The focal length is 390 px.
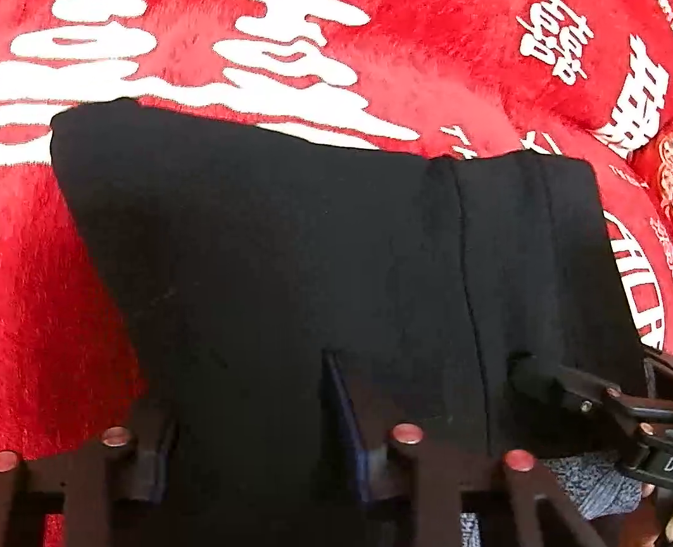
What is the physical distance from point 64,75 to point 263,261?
230mm

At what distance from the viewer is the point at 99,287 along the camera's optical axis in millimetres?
150

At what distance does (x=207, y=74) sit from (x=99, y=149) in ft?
0.575

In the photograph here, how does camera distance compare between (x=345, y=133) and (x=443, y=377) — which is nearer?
(x=443, y=377)

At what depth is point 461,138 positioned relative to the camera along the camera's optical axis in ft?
1.191

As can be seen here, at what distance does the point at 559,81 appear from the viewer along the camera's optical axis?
0.541 meters

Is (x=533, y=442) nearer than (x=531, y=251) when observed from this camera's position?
Yes

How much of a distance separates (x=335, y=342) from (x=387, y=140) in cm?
21.1

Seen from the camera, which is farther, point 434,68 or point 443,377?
point 434,68

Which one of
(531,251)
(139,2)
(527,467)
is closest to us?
(527,467)

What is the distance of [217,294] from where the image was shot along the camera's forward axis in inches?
4.66

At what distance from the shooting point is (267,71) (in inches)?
11.20

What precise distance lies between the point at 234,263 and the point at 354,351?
2.08 inches

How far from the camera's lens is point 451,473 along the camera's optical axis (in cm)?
7.2

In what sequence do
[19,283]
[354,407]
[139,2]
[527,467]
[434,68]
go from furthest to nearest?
[434,68]
[139,2]
[19,283]
[354,407]
[527,467]

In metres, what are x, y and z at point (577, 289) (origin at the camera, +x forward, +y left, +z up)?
(0.168, -0.122, -0.009)

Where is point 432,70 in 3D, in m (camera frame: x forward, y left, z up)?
(0.440, -0.133, 0.253)

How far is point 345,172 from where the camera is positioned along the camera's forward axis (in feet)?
0.560

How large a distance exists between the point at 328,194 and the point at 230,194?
0.043 meters

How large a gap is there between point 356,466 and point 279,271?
0.075 m

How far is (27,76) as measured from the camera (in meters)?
0.191

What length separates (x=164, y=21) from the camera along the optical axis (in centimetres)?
27.5

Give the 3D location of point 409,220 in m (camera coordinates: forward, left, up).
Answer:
(0.178, -0.034, 0.024)
